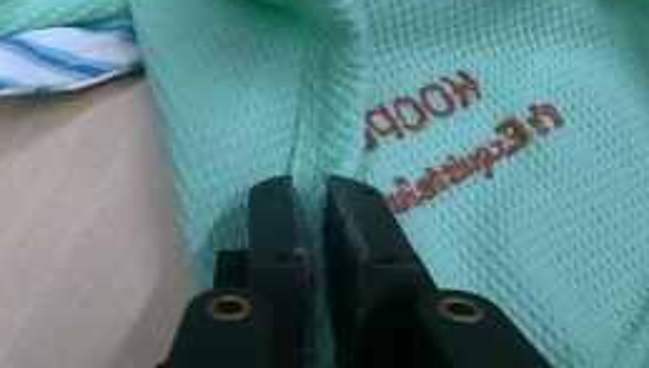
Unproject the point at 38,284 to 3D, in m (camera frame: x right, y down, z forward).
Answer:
(-0.058, 0.020, 0.105)

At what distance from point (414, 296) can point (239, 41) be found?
73 mm

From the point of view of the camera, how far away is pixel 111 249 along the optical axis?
110mm

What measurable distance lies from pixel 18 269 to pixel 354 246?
0.072m

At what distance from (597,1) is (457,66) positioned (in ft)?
0.160

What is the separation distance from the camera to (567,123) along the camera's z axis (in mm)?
126

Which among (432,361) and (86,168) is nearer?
(432,361)

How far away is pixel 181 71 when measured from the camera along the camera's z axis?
113mm

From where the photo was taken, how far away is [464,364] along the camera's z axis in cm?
6.2

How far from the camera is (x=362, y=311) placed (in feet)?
0.252

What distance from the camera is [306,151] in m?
0.110

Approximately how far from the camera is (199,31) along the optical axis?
0.393 ft

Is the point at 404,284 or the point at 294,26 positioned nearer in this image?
the point at 404,284

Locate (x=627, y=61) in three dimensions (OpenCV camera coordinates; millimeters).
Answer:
(74, -30, 142)

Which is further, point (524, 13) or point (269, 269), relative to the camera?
point (524, 13)

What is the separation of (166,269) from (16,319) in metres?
0.031

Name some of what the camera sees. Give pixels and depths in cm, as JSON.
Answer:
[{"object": "mint-green bib", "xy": [537, 113], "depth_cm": 12.6}]

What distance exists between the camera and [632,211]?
0.119 m
